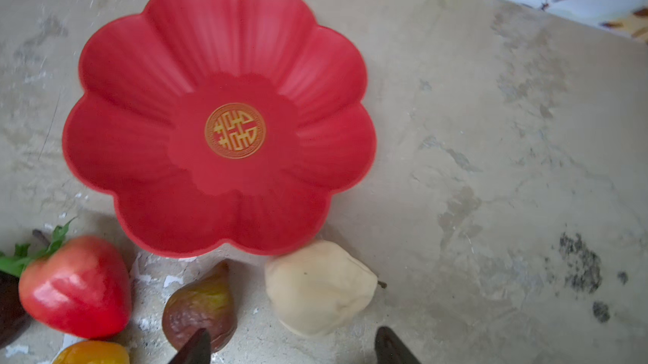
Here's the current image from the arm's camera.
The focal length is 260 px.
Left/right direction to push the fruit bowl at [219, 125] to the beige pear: right.
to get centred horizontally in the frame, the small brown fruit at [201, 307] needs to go right.
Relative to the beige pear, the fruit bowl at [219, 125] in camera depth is farther.
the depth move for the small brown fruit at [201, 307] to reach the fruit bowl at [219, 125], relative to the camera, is farther
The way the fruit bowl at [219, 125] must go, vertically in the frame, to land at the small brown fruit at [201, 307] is down.
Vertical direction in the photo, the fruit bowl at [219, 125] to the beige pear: down.
